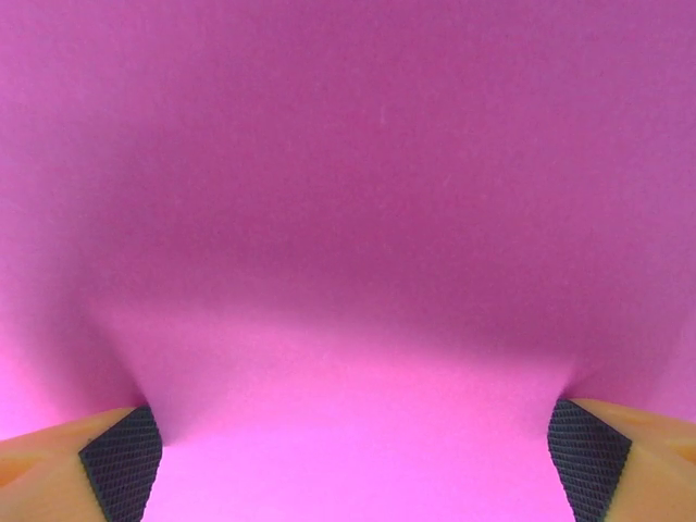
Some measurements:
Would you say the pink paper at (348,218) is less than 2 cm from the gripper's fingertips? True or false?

False

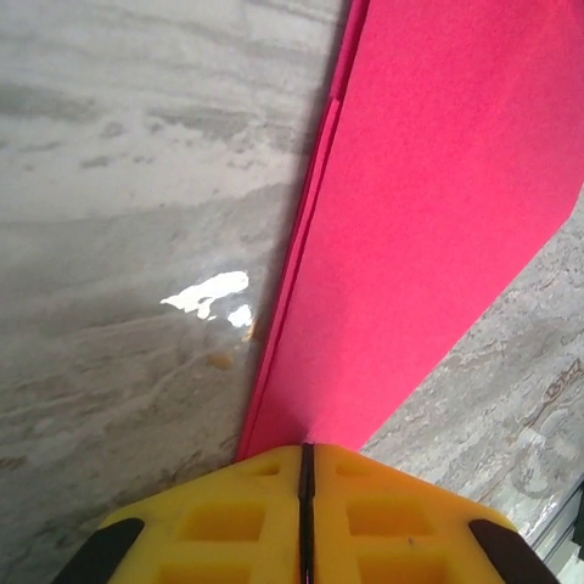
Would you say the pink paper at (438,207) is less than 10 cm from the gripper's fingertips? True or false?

True

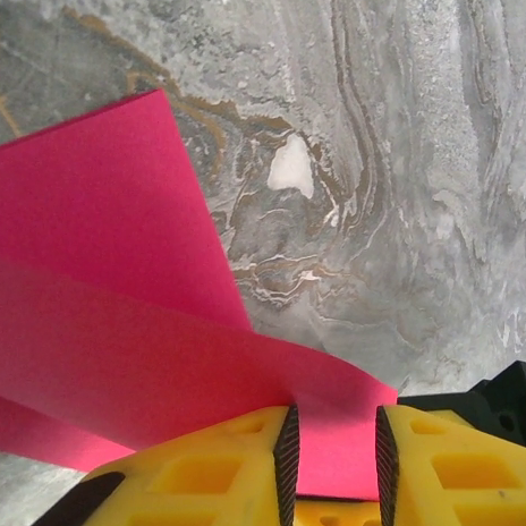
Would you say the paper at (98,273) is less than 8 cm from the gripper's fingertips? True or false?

True

